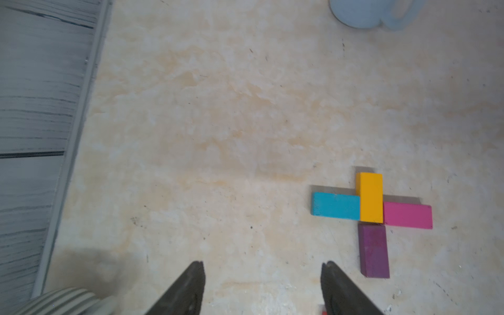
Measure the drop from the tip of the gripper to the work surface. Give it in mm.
150
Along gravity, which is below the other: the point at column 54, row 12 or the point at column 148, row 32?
point at column 148, row 32
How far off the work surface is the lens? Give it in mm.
252
